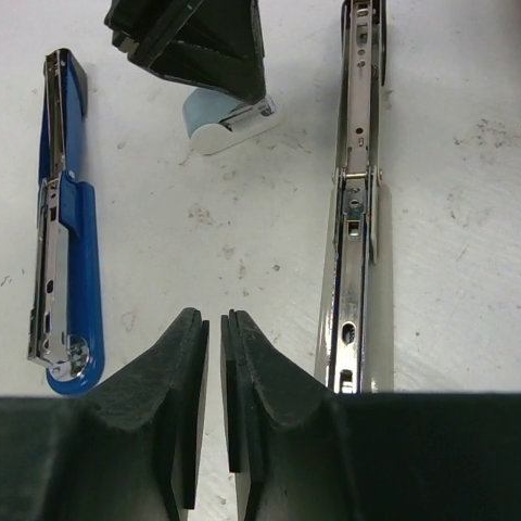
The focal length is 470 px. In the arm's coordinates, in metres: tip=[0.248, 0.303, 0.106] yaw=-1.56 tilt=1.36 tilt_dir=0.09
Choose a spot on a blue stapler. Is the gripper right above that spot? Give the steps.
Blue stapler: pixel (65, 331)
Where the gripper would land: (291, 385)
Error right in the image ≈ -0.125 m
Error up in the image ≈ 0.036 m
Image right, in the arm's axes = (cos(yaw), sin(yaw)) = (cos(-1.56), sin(-1.56)) = (0.011, -1.000)
Image up, in the arm's axes = (-sin(yaw), cos(yaw)) = (1.000, 0.011)
Move = error right · image right + error up · image up = -0.125 · (0.011, -1.000) + 0.036 · (1.000, 0.011) = (0.035, 0.125) m
Goal = tip + move = (0.248, 0.303) + (0.035, 0.125) = (0.283, 0.428) m
Length of the move = √(0.035² + 0.125²) = 0.130 m
Lined up (within 0.02 m)? 0.130 ≥ 0.02, so no
